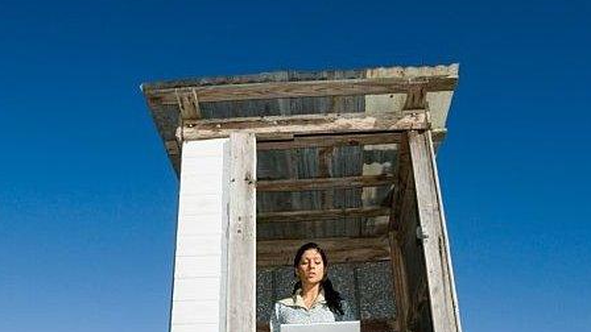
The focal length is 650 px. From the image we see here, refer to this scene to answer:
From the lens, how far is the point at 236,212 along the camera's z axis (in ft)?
18.8

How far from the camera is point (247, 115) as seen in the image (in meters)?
6.30

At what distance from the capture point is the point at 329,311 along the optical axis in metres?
6.02

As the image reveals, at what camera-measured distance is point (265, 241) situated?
854 cm

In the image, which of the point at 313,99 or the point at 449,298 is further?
the point at 313,99

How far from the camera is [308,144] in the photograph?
6.36m

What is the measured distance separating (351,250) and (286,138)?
8.92 feet

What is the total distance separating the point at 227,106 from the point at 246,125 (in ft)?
0.84

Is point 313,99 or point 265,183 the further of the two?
point 265,183

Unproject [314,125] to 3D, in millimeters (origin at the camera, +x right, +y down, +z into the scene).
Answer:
(190, -378, 6192)

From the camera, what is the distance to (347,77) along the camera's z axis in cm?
593

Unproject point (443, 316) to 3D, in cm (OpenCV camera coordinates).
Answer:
(121, 123, 517)

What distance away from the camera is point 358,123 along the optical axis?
20.3ft

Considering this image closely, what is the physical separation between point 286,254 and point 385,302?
4.75ft

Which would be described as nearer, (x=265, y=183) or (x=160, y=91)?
(x=160, y=91)

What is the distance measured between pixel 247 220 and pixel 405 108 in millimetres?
1868

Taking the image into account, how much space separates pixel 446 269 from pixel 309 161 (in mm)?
2233

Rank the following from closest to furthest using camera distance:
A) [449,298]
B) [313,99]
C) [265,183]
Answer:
[449,298] < [313,99] < [265,183]

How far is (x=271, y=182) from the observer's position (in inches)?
288

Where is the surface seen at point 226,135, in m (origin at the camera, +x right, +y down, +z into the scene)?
(-0.65, -0.29, 6.19)

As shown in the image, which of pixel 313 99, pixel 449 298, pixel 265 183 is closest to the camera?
pixel 449 298

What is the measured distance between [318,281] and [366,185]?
163 centimetres

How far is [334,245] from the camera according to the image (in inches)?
332
